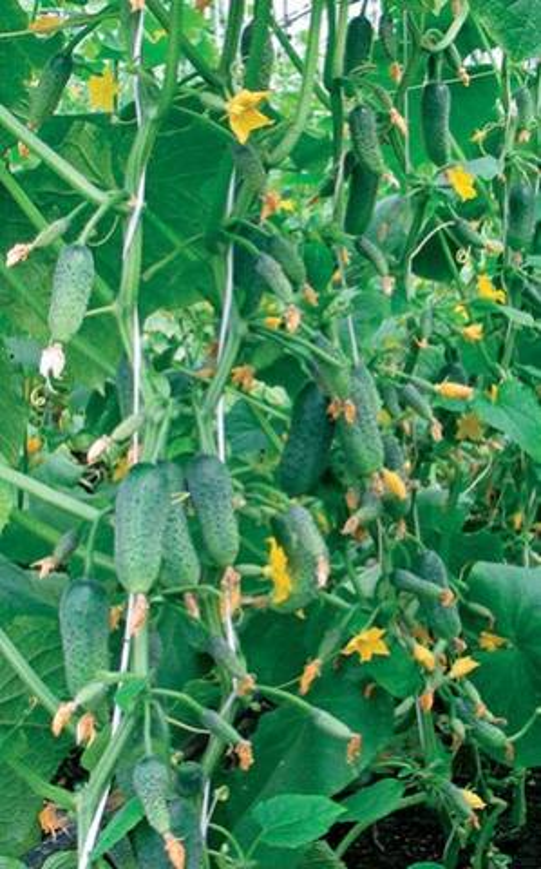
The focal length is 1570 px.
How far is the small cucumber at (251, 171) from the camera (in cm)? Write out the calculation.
Opposite edges: (238, 142), (257, 194)
True size ~ 3.8 cm
Size in the image = sqrt((257 - 238)**2 + (194 - 142)**2) = 55 px
Distance = focal length * true size / size in the image = 1570 * 3.8 / 55 = 108.5 cm
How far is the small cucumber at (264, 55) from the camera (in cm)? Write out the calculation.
Opposite edges: (251, 21), (263, 88)
True size ~ 5.1 cm
Size in the image = sqrt((263 - 251)**2 + (88 - 21)**2) = 68 px
Distance = focal length * true size / size in the image = 1570 * 5.1 / 68 = 117.7 cm
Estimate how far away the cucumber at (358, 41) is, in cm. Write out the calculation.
Opposite edges: (360, 14), (354, 70)
True size ~ 4.4 cm
Size in the image = sqrt((360 - 354)**2 + (70 - 14)**2) = 56 px
Distance = focal length * true size / size in the image = 1570 * 4.4 / 56 = 123.4 cm
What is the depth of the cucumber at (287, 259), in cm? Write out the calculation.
Opposite edges: (271, 236), (305, 282)
True size ~ 4.0 cm
Size in the image = sqrt((305 - 271)**2 + (282 - 236)**2) = 57 px
Distance = focal length * true size / size in the image = 1570 * 4.0 / 57 = 110.2 cm
